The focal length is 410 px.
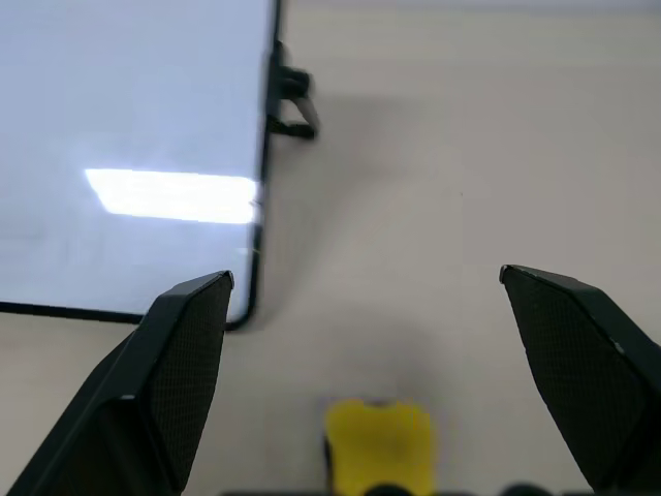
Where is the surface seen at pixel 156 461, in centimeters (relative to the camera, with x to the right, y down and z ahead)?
(-2.7, 3.4, 6.3)

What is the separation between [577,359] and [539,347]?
14mm

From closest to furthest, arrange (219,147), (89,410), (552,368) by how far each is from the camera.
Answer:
(89,410), (552,368), (219,147)

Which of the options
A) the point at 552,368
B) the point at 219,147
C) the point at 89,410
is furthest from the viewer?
the point at 219,147

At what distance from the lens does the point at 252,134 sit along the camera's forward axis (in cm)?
17.3

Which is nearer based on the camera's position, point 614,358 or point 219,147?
point 614,358

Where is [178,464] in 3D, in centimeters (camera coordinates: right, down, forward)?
(-2.5, 3.7, 6.8)

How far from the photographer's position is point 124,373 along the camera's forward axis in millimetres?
61

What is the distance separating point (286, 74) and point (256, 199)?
0.187ft

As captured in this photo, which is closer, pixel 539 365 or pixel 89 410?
pixel 89 410

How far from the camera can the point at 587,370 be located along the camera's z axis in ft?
0.232

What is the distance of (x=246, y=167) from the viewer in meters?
0.171

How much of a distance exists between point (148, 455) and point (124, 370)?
0.014 meters

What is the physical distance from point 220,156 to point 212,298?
9.7 centimetres

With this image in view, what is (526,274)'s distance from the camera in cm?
9.5

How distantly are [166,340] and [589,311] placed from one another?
7.3 cm

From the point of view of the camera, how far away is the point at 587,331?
0.230 feet

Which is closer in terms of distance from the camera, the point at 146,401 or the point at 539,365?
the point at 146,401

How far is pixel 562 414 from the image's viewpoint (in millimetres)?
78

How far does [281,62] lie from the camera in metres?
0.177

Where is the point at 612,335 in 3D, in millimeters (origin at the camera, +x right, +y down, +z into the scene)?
(47, 14, 66)

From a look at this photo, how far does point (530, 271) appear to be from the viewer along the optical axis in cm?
9.6
